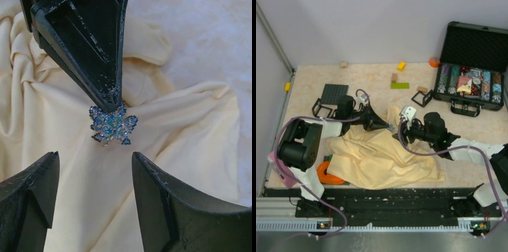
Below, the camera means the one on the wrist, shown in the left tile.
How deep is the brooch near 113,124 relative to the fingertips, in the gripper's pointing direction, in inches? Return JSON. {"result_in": 1.3}
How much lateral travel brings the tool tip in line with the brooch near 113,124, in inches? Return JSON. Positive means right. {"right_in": 0.6}
